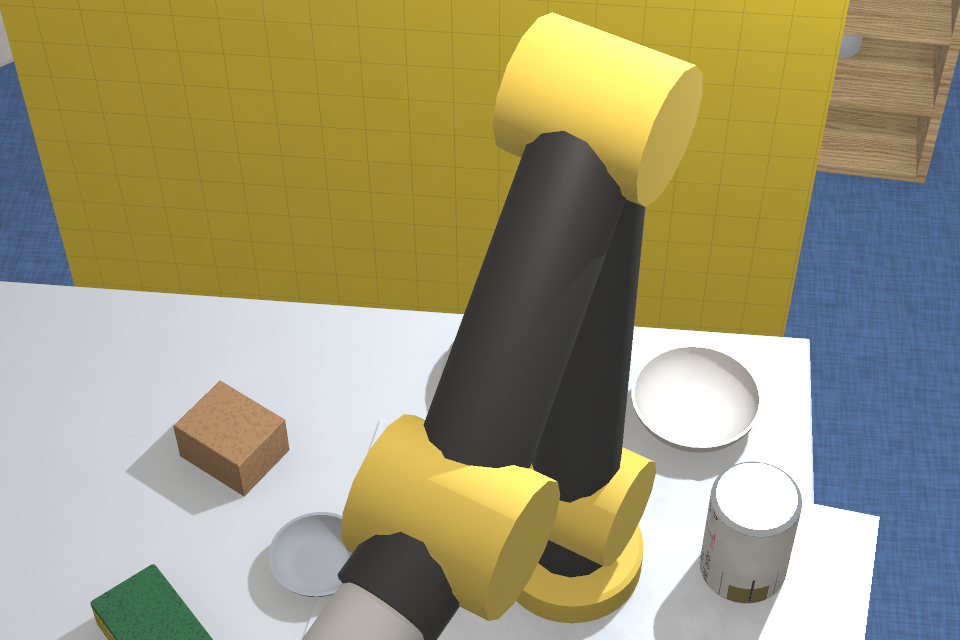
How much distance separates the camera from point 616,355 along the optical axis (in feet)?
4.204

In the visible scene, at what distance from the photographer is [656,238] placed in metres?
1.943

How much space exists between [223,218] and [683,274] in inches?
20.21

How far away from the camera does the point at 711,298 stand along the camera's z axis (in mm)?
2009

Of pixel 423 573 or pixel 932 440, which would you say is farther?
pixel 932 440

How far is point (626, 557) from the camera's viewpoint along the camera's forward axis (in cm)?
150.6

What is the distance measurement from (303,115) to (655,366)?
1.550ft

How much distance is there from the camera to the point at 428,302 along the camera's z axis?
2062 millimetres

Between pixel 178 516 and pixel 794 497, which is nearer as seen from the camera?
pixel 794 497

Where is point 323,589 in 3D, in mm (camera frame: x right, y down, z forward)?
(-133, 229, 1522)

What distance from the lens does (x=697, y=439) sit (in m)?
1.626

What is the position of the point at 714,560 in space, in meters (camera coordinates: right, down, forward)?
(0.195, 0.200, 1.489)

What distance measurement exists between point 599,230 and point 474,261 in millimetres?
901

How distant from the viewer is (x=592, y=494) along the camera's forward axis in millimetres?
1404

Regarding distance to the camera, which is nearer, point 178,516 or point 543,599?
point 543,599

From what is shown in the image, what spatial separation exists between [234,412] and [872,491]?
1260 millimetres

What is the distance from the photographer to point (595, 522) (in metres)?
1.403
